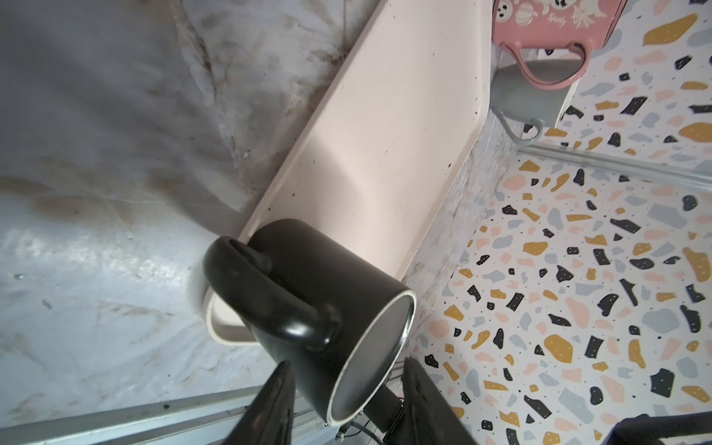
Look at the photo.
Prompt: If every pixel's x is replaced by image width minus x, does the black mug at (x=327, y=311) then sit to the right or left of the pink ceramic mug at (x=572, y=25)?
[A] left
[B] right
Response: [B] right

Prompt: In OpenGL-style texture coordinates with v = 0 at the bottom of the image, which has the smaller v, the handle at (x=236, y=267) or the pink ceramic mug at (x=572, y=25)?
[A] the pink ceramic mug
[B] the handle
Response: [B] the handle

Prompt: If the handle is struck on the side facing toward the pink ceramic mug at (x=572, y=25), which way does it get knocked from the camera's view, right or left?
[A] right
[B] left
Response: [B] left

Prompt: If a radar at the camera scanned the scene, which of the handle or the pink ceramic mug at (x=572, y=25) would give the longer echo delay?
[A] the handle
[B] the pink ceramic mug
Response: [B] the pink ceramic mug

